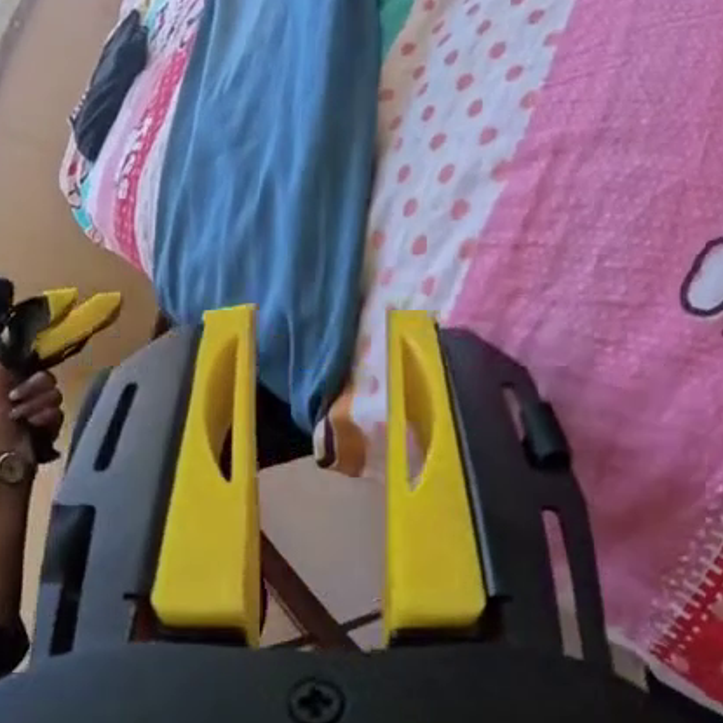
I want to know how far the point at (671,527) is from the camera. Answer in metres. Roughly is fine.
around 0.12 metres
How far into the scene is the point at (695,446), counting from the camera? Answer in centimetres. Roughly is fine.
around 11 centimetres
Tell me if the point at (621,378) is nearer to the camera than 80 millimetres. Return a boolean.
false
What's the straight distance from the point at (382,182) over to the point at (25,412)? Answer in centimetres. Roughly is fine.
around 39 centimetres
